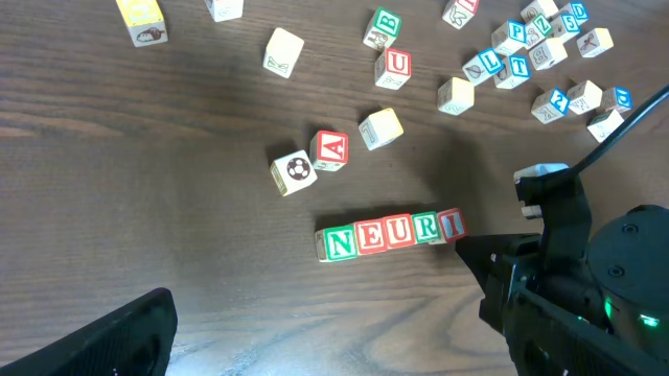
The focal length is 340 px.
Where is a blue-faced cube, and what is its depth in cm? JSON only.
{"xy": [514, 74], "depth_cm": 42.5}
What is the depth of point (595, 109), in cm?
50.7
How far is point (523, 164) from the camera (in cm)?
43.6
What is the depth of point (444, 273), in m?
0.364
